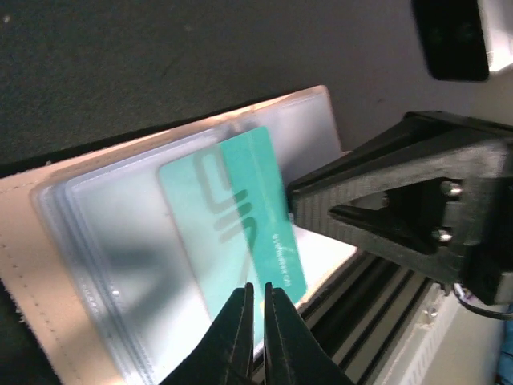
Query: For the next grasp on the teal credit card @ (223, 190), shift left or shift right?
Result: Left
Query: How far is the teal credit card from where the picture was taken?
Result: Around 118 millimeters
